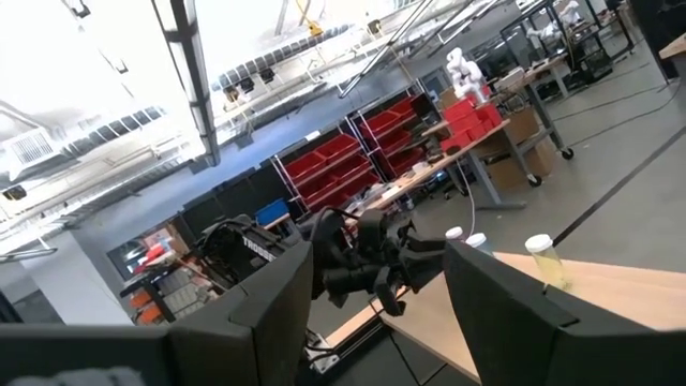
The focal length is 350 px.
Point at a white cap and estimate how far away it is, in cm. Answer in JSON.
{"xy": [539, 241], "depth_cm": 38.3}
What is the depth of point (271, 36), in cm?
381.7
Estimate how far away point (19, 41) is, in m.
2.417
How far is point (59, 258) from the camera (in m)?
4.038
